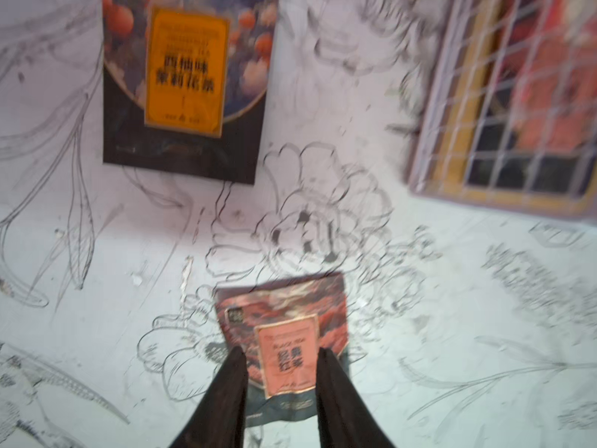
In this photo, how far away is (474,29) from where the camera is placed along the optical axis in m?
0.124

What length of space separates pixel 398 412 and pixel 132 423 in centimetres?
17.8

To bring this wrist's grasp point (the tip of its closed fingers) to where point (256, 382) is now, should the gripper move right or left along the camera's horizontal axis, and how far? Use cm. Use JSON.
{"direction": "left", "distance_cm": 2.1}

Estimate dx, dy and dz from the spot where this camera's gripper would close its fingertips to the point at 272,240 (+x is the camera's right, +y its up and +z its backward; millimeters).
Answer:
(-9, 40, -48)

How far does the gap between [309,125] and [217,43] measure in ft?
0.186

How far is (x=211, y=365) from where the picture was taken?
153mm

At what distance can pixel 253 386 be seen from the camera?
0.523 ft

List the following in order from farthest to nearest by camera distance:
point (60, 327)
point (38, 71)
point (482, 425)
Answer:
point (482, 425)
point (60, 327)
point (38, 71)

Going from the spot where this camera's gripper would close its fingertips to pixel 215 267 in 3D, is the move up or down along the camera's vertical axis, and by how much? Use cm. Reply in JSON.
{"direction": "up", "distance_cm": 2.5}

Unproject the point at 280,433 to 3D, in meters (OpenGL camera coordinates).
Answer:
(-0.013, -0.134, -0.174)

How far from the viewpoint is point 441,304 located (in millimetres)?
172

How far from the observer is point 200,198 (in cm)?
13.2

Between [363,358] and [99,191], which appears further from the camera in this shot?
[363,358]

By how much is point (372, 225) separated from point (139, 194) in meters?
0.130

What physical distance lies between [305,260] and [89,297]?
4.79 inches

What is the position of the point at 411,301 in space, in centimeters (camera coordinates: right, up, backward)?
(7.2, -4.7, -16.8)

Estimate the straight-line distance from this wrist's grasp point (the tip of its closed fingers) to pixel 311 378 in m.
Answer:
0.084

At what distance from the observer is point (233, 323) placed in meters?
0.144

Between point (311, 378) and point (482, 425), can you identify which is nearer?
point (311, 378)

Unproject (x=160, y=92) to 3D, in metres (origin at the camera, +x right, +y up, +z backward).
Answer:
(-0.066, 0.059, -0.116)

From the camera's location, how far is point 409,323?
17.1 centimetres

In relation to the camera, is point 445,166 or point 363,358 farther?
point 363,358

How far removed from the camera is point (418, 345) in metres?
0.176

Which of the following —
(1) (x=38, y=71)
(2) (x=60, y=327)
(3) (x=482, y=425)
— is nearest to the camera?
(1) (x=38, y=71)

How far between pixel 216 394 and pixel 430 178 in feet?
0.431

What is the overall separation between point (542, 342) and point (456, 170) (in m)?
0.157

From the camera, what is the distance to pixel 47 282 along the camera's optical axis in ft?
0.418
